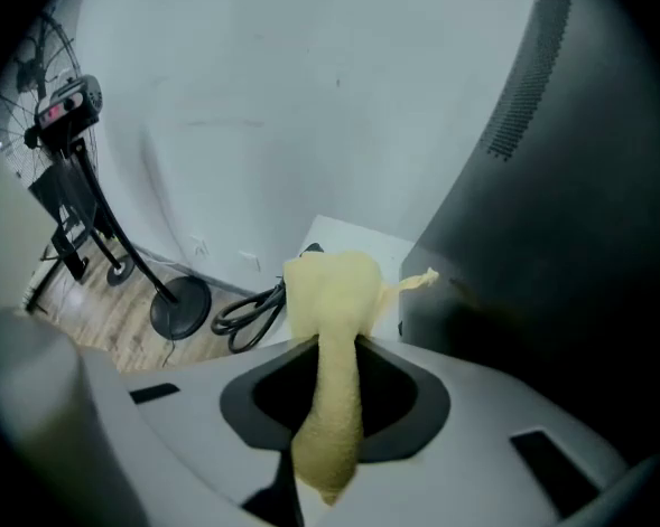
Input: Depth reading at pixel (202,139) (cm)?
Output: 34.5 centimetres.
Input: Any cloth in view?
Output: Yes.
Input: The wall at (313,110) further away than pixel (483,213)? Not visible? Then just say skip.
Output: Yes.
